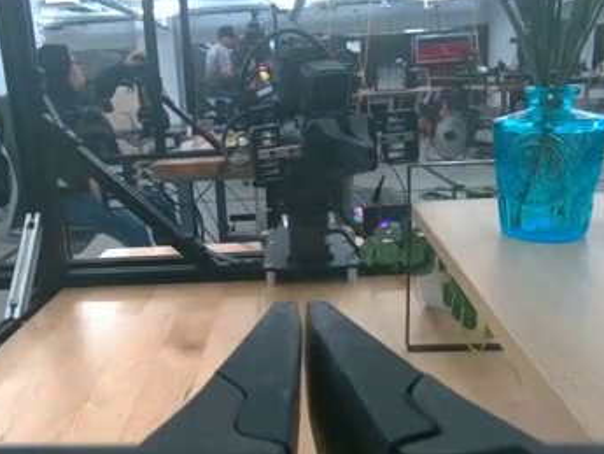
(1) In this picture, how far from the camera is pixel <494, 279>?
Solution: The camera is 32.3 centimetres from pixel <494, 279>.
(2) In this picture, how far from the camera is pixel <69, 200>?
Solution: The camera is 76.8 centimetres from pixel <69, 200>.
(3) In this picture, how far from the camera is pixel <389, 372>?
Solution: The camera is 7.6 centimetres from pixel <389, 372>.
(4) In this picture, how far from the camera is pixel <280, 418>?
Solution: The camera is 6.3 centimetres from pixel <280, 418>.
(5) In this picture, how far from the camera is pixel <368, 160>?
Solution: The camera is 56.2 centimetres from pixel <368, 160>.
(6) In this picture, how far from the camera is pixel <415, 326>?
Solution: The camera is 59.2 centimetres from pixel <415, 326>.
